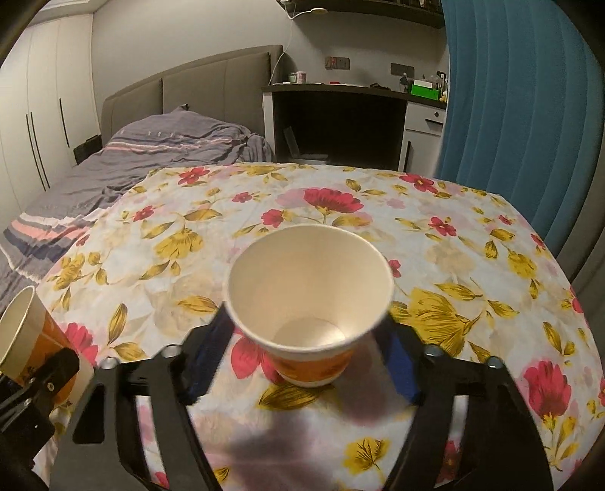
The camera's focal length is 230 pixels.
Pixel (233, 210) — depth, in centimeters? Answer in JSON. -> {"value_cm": 29.6}
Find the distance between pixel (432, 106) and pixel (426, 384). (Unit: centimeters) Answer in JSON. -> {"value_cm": 123.0}
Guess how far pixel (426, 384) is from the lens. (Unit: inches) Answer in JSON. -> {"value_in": 2.3}
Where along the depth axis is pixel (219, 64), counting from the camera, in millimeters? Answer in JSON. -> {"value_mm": 1126}
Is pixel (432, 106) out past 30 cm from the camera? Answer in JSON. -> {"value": true}
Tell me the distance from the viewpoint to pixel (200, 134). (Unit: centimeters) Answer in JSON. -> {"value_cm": 115.9}
